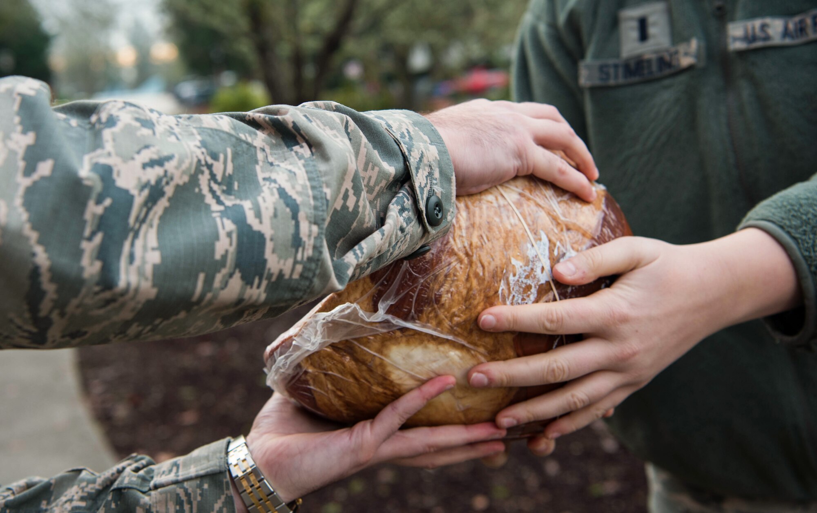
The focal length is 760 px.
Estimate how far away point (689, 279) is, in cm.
57.3
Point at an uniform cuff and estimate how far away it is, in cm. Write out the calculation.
Pixel: (424, 166)
Edges: (401, 110), (447, 229)
Size in the image = sqrt((447 - 401)^2 + (229 - 110)^2) = 128 px
Actual size ≈ 9.0 cm
Depth = focal length * actual size / size in the image = 760 * 9.0 / 128 = 53.4 cm
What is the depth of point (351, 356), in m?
0.587
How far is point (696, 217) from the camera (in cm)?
73.0
